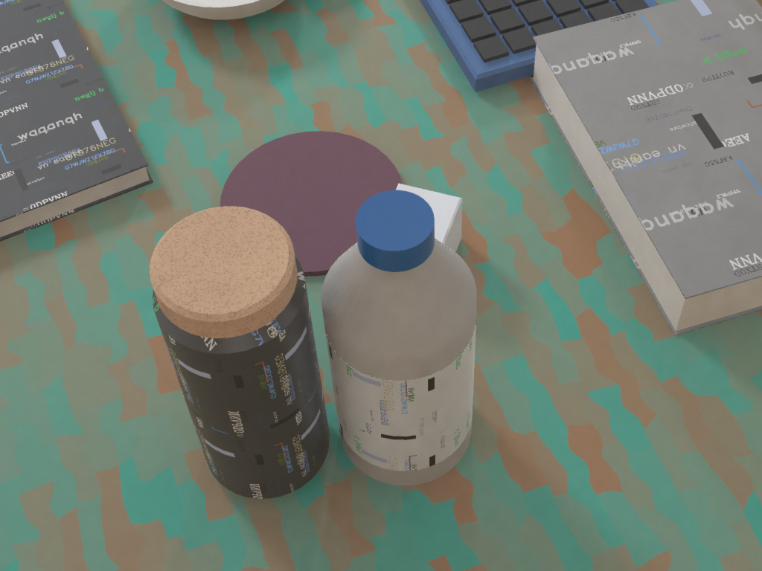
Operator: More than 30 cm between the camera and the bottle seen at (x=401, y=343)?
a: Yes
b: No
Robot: a
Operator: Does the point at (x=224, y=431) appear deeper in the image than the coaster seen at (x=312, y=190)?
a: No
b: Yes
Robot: a
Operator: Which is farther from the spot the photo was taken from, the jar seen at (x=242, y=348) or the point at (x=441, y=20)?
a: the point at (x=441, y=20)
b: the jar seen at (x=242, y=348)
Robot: a
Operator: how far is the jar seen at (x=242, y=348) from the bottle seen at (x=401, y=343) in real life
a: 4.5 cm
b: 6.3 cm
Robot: b
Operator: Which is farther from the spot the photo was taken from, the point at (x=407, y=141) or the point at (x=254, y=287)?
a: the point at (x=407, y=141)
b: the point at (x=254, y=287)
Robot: a
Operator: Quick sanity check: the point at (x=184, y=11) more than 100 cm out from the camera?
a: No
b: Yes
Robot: a
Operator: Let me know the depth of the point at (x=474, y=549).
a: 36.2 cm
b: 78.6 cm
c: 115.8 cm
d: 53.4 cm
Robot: d
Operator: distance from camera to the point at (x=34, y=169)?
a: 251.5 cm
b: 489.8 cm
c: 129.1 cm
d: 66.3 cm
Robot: d
